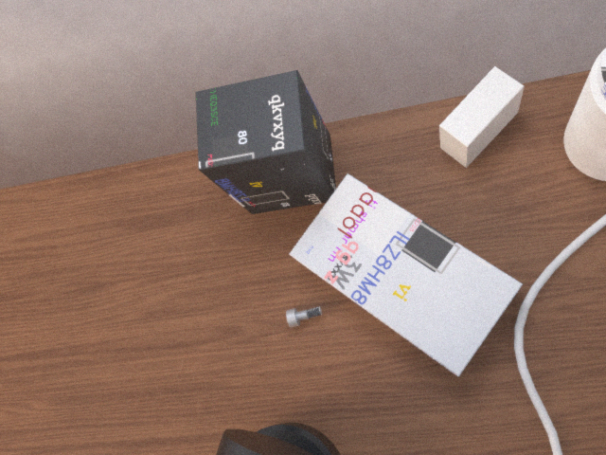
The depth at the box seen at (x=405, y=273) is 45.4 centimetres.
The distance from the camera to the bolt seen at (x=301, y=316) is 49.3 centimetres.
In this photo, of the point at (x=449, y=323) and the point at (x=78, y=300), the one closer to the camera is the point at (x=449, y=323).
Relative to the camera, the point at (x=516, y=448) sits at a depth of 43.9 centimetres.
